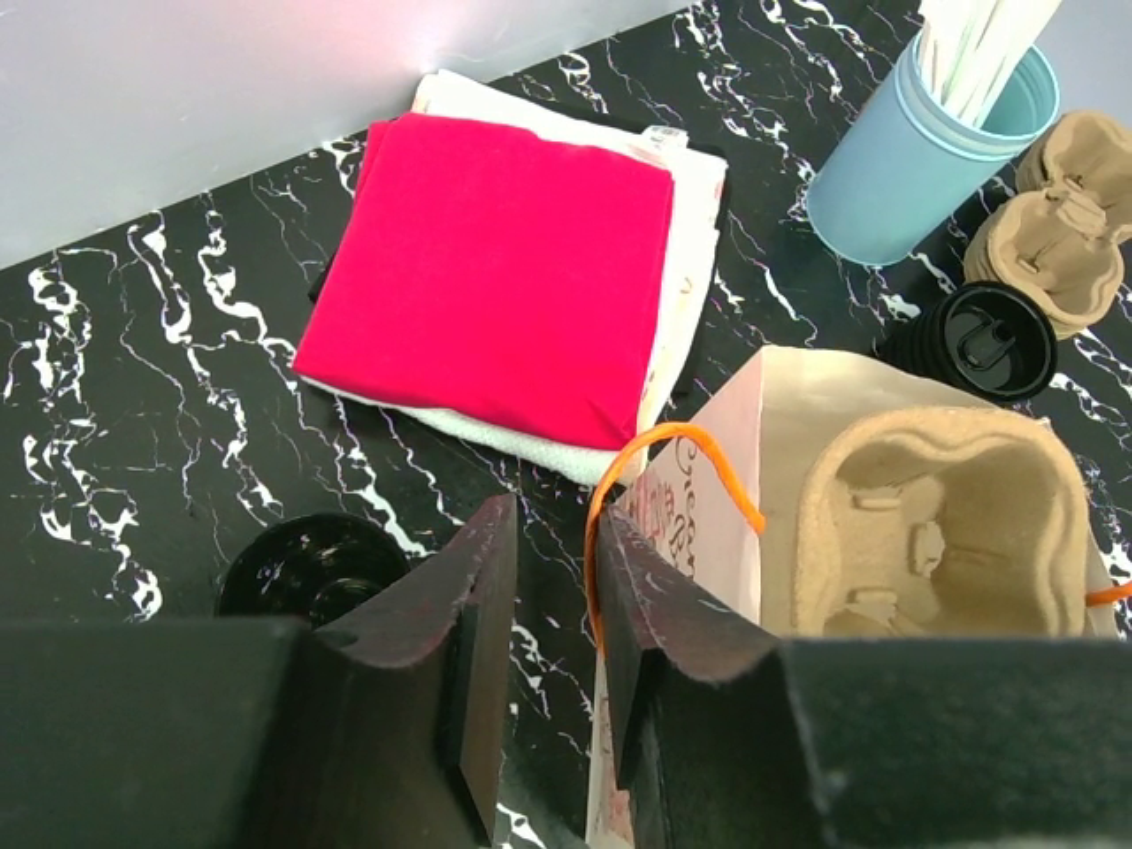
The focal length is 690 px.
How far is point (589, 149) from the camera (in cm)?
51.7
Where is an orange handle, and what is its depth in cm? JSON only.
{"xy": [704, 441], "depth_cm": 25.9}
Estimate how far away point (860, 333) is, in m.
0.564
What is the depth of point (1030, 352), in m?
0.485
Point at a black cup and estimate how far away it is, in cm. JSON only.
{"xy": [984, 340], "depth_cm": 49.0}
